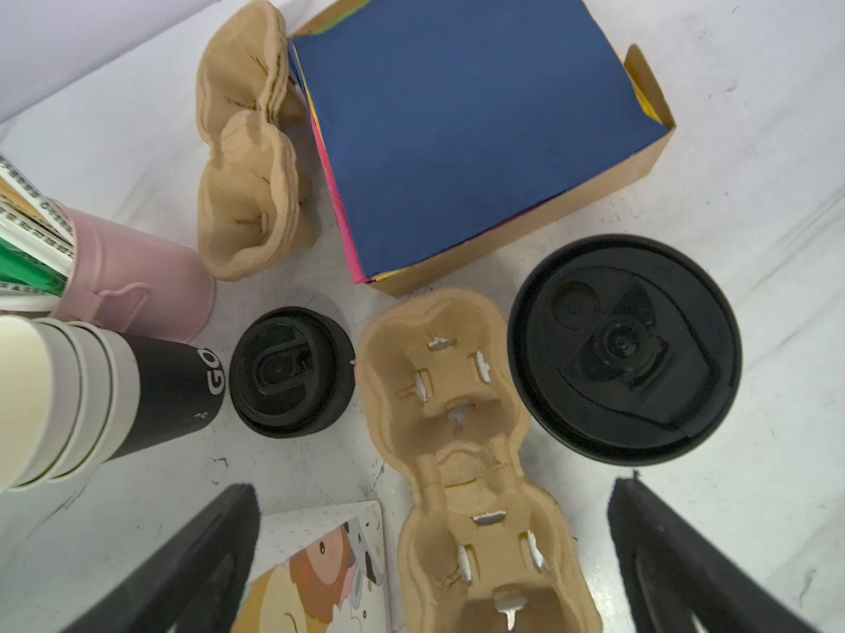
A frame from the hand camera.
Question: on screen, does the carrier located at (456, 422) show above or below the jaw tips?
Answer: above

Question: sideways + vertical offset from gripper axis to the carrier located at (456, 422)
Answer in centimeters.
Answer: right: 1.7, down: 11.5

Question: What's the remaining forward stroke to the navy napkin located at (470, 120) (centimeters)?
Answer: 21.6

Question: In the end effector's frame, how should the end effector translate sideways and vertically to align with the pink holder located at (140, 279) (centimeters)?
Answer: left: 21.5, down: 3.7

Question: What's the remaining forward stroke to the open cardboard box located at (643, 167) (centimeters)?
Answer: 20.1

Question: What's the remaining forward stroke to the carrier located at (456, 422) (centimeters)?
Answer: 13.9

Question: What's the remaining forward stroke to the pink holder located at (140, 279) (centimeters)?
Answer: 19.2

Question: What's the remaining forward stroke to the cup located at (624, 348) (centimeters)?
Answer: 6.1

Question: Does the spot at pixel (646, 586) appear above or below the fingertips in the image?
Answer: below

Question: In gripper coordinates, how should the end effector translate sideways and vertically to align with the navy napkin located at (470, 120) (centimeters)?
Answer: right: 2.5, up: 6.3

